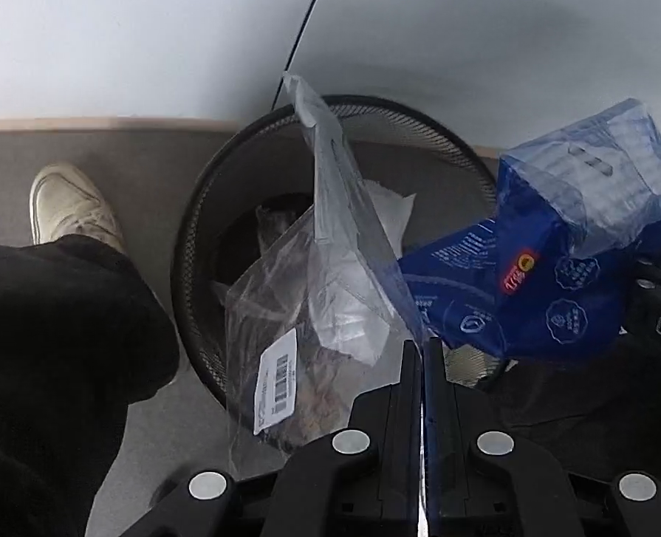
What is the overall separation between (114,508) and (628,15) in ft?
2.16

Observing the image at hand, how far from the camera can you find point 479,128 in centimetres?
40.0

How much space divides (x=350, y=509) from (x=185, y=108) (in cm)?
37.9

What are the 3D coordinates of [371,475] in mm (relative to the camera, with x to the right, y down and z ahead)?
(6, 37, 74)

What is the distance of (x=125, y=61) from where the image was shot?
10.62 inches

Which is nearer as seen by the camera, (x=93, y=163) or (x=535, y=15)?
(x=535, y=15)

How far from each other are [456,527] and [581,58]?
0.943ft

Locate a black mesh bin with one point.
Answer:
(203, 208)

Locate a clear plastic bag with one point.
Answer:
[340, 230]

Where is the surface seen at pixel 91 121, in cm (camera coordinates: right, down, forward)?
(-24.9, -14.1, 39.8)

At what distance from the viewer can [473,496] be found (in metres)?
0.07

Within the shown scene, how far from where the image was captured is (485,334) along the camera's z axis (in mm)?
169

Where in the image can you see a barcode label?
(277, 374)

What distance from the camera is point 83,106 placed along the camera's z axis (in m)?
0.35

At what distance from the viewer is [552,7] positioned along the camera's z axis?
190mm

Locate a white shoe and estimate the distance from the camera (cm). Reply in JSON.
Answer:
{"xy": [73, 204], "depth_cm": 38.9}

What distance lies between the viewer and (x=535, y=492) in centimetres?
5.9

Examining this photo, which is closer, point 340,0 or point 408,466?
point 408,466

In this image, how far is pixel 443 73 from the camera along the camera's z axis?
0.953 ft

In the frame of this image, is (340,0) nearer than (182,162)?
Yes

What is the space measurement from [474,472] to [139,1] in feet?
0.83
